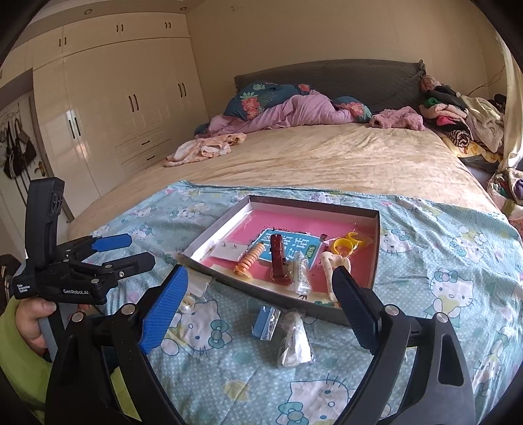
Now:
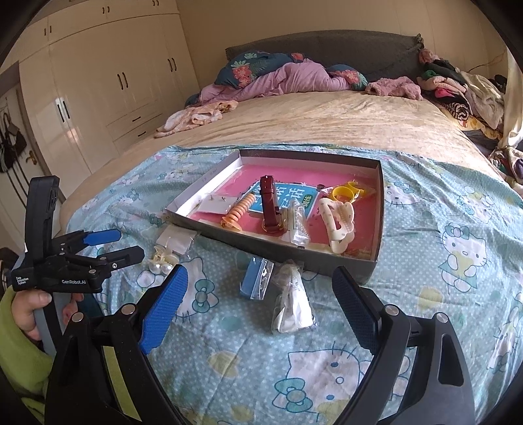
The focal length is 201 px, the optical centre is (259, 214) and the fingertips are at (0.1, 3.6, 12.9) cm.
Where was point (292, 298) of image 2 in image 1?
[295, 340]
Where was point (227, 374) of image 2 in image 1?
[238, 398]
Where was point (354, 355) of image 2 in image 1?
[344, 384]
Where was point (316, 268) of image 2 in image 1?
[316, 314]
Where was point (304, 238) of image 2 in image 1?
[306, 289]
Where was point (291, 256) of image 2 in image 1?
[295, 305]
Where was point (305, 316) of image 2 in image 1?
[305, 354]
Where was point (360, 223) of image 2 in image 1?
[356, 273]
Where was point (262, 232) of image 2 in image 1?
[270, 281]
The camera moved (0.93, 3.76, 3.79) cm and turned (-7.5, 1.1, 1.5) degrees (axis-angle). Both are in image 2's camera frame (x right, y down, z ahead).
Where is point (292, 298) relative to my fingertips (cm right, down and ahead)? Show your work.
Match in image 1: (295, 340)
Lens distortion: too large to triangulate
Estimated depth ~ 17.7 cm
Right of the camera ~ 3.1 cm
Down from the camera ~ 8.0 cm
Offset = (right, down, depth) - fingertips = (3.1, 8.0, 17.7) - (0.1, 3.6, 12.9) = (3.0, 4.4, 4.8) cm
Between the fingers? no
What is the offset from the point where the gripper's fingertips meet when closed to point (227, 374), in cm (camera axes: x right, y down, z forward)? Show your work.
Match in image 1: (238, 398)
Lens distortion: too large to triangulate
Estimated depth ~ 14.6 cm
Right of the camera ~ -3.1 cm
Down from the camera ~ 15.4 cm
Offset = (right, down, depth) - fingertips = (-3.1, 15.4, 14.6) - (0.1, 3.6, 12.9) = (-3.2, 11.8, 1.7) cm
Between the fingers? no
